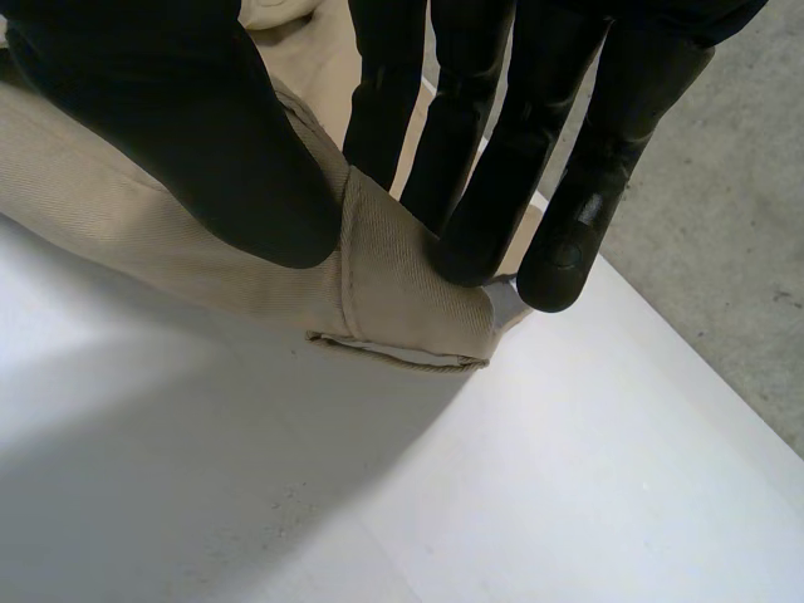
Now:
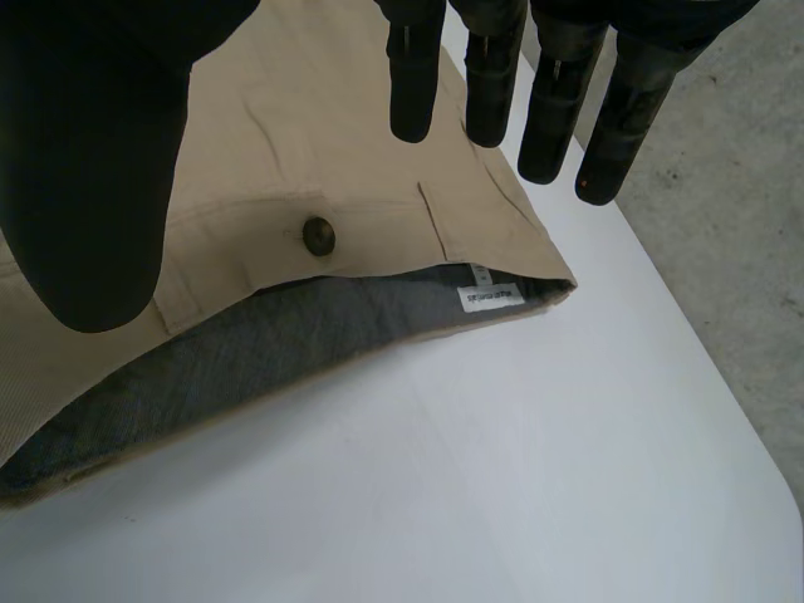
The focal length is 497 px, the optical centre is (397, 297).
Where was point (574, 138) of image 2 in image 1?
hidden
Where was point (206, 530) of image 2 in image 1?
out of view
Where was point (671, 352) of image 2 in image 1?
[679, 379]
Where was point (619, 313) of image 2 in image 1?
[616, 350]
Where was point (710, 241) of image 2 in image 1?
[682, 247]
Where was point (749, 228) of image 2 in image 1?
[719, 225]
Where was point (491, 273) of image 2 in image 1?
moved
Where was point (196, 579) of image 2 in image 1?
out of view
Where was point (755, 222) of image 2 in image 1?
[724, 218]
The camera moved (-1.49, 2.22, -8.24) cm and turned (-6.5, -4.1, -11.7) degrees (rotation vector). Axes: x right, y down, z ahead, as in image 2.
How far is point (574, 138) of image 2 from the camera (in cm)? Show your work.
Match in image 1: hidden, so can't triangulate
Depth by eye ≈ 69.5 cm
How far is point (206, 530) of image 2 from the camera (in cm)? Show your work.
Match in image 1: out of view, so can't triangulate
Depth by eye ≈ 16.0 cm
